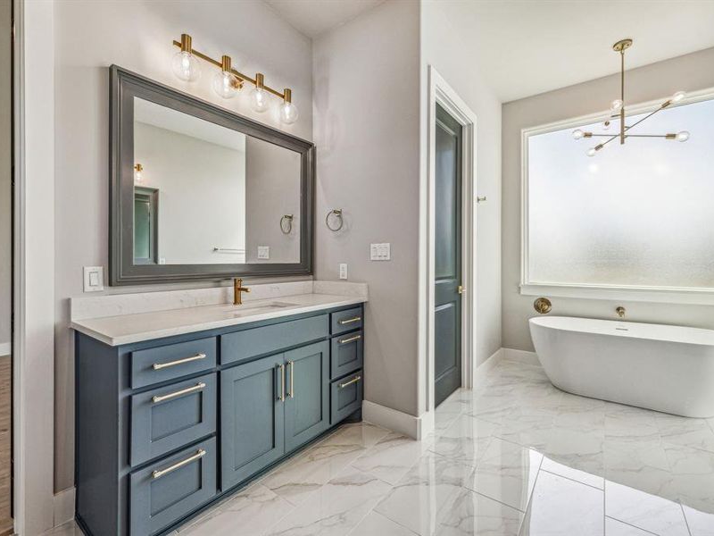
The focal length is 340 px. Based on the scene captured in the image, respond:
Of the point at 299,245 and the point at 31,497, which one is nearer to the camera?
the point at 31,497

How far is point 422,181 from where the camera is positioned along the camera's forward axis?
218cm

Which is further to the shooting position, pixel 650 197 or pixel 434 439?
pixel 650 197

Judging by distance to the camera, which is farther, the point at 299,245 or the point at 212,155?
the point at 299,245

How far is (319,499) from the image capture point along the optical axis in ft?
5.31

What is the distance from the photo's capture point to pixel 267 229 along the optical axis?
2429 mm

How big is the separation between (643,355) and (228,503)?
2.87 m

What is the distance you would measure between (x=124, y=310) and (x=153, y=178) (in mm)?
686

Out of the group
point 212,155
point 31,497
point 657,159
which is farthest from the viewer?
point 657,159

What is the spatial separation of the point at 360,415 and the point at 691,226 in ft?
10.7

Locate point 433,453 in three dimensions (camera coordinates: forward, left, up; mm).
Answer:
(2013, -453, -1090)

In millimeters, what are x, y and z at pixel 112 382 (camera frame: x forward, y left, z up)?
(1259, 868, -409)

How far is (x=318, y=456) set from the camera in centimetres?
198

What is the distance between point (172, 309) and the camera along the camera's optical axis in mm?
1870

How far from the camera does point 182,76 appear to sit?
73.6 inches

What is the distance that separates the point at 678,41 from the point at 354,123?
272cm

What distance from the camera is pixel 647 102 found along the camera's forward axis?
303 cm

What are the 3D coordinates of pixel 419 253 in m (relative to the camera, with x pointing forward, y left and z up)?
(2.17, -0.40, 0.09)

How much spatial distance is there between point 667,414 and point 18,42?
424 cm

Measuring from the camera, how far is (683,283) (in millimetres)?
2961

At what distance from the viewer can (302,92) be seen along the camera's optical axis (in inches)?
105

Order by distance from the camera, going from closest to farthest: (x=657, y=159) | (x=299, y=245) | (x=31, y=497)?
(x=31, y=497)
(x=299, y=245)
(x=657, y=159)

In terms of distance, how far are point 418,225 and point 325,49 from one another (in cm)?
163
